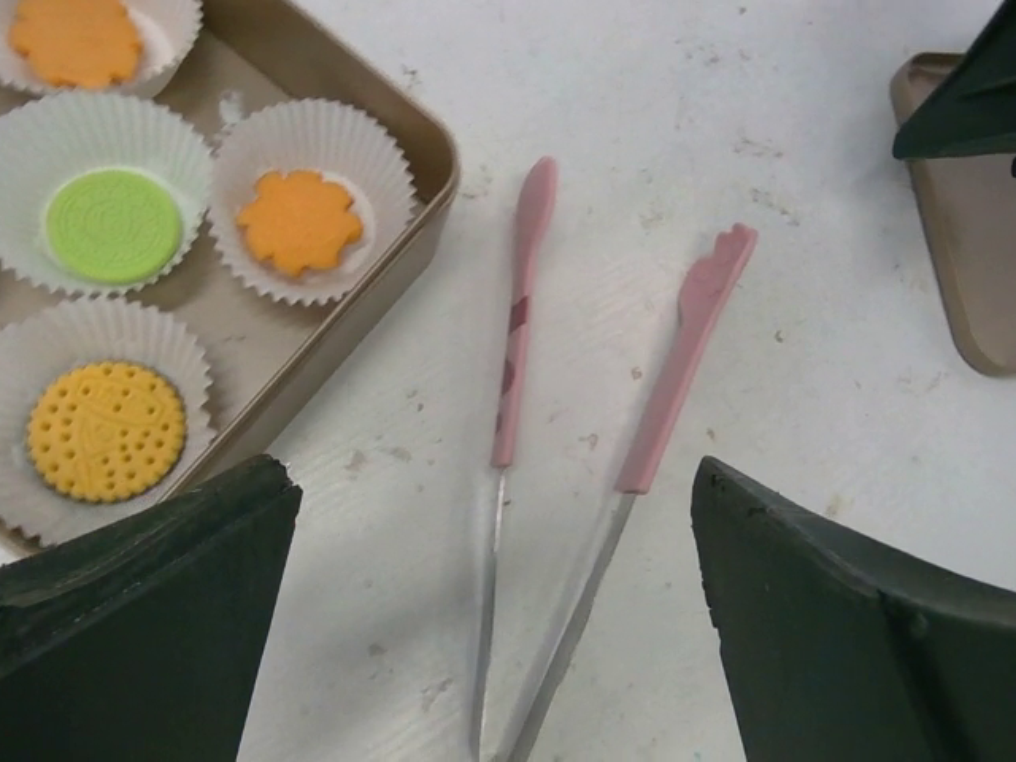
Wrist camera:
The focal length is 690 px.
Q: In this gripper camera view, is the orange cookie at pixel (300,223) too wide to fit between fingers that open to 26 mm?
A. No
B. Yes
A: B. Yes
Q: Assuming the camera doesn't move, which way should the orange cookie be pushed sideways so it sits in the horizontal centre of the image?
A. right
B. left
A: A. right
